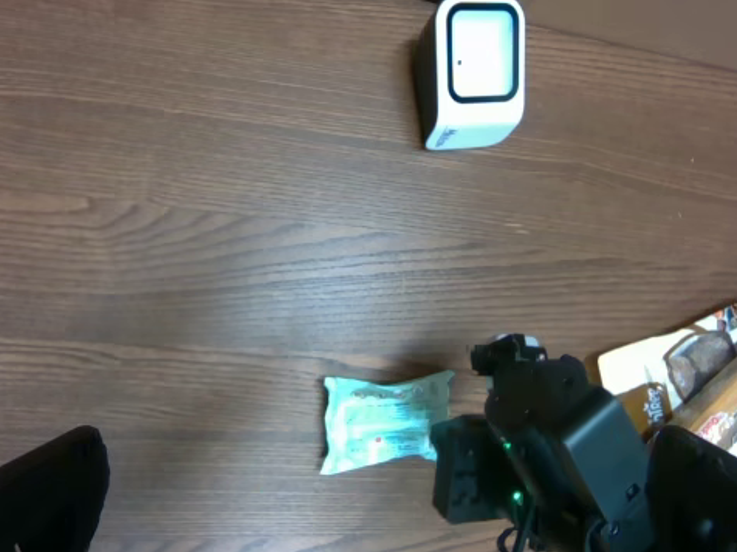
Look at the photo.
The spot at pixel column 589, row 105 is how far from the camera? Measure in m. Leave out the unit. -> 0.568
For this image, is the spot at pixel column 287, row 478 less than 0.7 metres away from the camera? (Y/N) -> Y
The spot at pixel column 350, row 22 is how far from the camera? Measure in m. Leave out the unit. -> 0.509
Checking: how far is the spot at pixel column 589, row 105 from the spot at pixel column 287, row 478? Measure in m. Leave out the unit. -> 0.508
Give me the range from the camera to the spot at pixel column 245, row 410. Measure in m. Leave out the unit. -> 0.444
